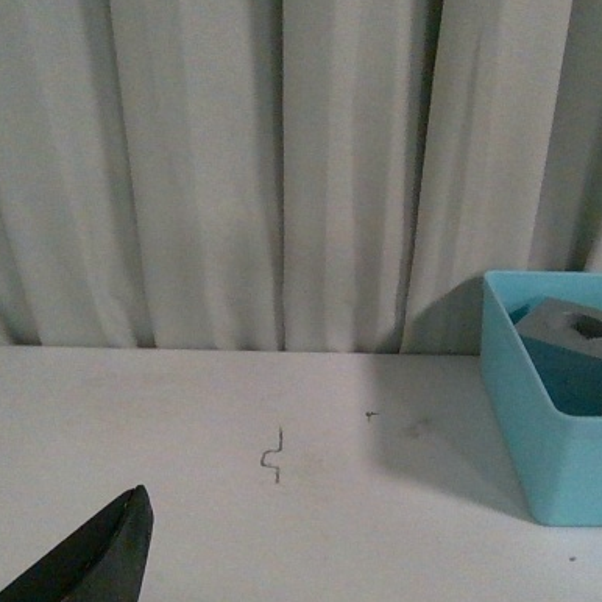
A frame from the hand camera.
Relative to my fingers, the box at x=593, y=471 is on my right.
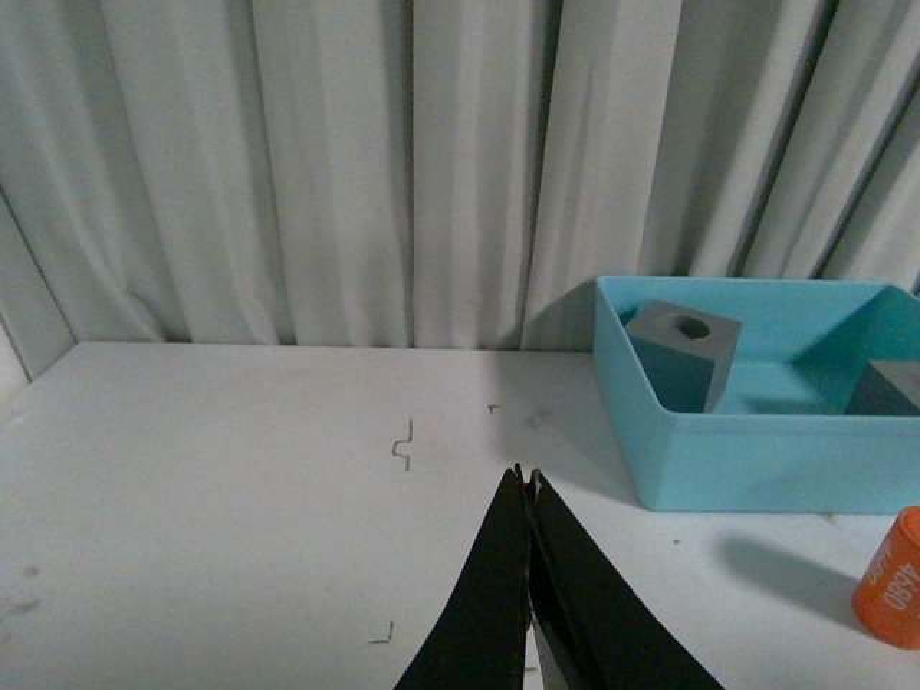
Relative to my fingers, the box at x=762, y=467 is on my right.
